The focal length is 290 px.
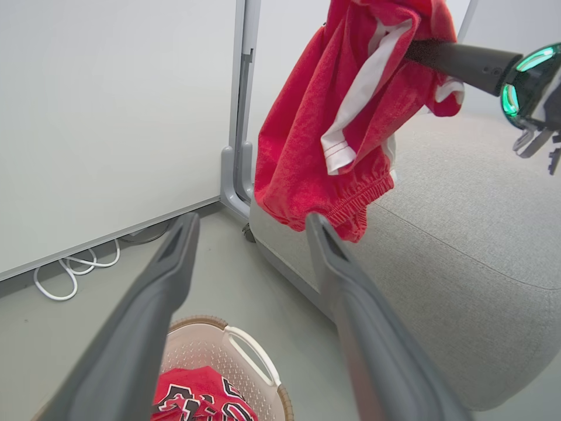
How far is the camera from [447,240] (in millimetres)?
403

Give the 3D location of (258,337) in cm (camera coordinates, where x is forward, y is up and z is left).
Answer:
(60.3, -26.6, 4.8)

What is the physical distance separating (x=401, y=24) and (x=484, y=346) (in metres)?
0.396

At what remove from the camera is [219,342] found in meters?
0.448

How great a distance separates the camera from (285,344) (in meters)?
0.600

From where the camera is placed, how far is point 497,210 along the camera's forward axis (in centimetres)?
44.3

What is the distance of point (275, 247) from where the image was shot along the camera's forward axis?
25.12 inches

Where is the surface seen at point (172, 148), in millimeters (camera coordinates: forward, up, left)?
(691, 156, 269)

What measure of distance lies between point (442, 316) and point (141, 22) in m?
0.705

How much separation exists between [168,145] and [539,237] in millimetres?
717

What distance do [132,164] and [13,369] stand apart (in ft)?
1.471

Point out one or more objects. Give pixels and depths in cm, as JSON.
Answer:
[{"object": "hanging cloth", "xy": [320, 117], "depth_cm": 19.8}, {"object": "seat", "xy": [473, 234], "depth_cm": 40.2}]

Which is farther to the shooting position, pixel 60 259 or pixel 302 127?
pixel 60 259

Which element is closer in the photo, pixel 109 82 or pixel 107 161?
pixel 109 82

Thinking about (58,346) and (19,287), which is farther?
(19,287)

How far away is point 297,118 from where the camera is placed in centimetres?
20.0

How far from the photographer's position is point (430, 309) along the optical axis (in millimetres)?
407

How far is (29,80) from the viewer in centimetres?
43.0
